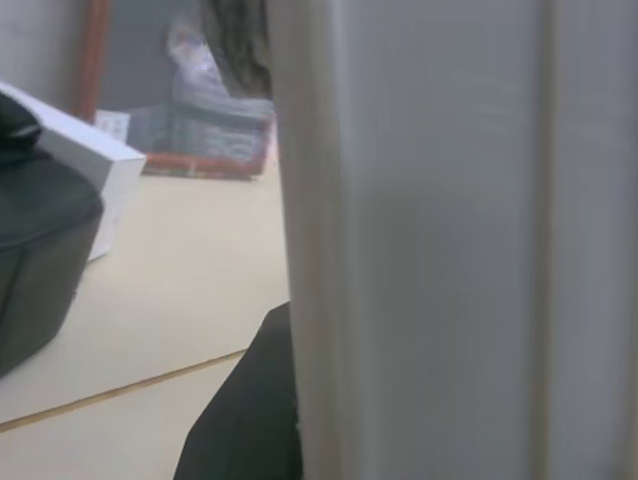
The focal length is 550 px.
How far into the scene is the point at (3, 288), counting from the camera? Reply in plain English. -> Looks like 28.4 centimeters.
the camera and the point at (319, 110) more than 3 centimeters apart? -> Yes.
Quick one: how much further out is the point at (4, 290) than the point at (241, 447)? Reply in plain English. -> Estimated 22.5 centimeters.
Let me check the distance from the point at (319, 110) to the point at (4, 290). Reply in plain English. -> The distance is about 28.9 centimeters.
